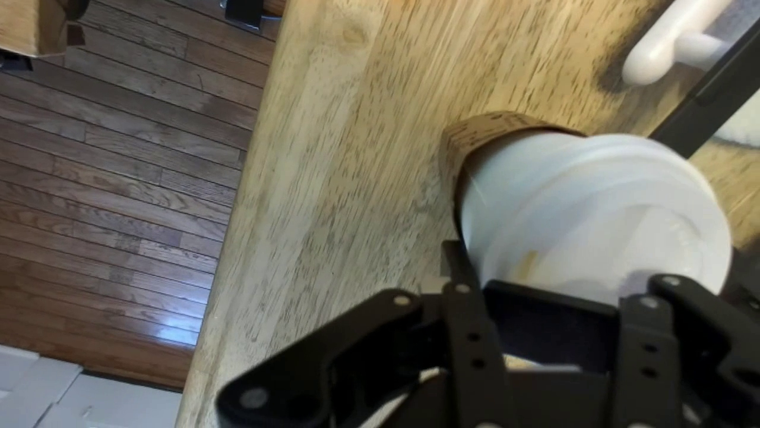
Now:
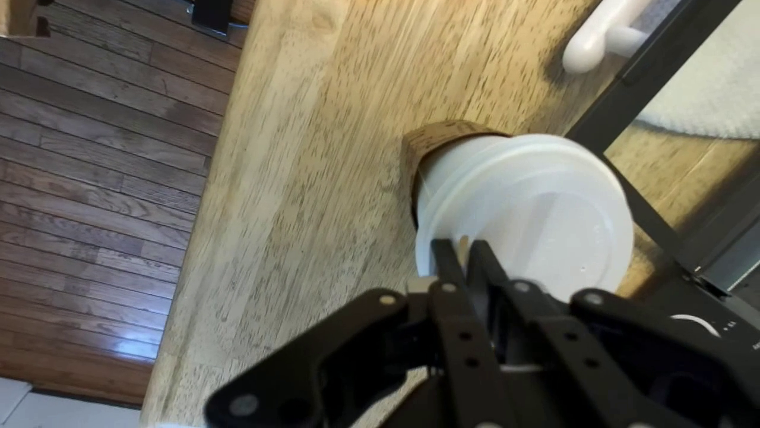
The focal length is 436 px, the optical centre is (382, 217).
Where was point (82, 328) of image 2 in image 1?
[127, 315]
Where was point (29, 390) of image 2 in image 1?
[80, 372]
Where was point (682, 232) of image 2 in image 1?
[749, 253]
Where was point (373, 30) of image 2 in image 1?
[409, 43]
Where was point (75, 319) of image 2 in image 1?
[120, 306]
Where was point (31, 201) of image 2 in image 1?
[77, 194]
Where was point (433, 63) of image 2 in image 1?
[473, 76]
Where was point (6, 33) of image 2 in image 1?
[36, 53]
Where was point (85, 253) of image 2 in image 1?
[128, 244]
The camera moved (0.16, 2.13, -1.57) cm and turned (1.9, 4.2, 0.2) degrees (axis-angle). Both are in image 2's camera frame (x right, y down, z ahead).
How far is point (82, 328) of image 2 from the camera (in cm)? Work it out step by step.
Same point in image 1: (127, 315)
Lens distortion: small
With the camera's turn undone = (127, 315) rotated by (-1.9, -4.2, -0.2) degrees = (80, 336)
Parallax in y = 336 − 328 = 8 px, too small to triangulate
Depth by eye ≈ 135.7 cm
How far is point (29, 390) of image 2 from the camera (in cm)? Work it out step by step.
Same point in image 1: (80, 372)
Lens distortion: small
With the camera's turn undone = (80, 372) rotated by (-1.9, -4.2, -0.2) degrees = (26, 399)
Parallax in y = 399 − 390 = 9 px, too small to triangulate
Depth by eye ≈ 139.6 cm
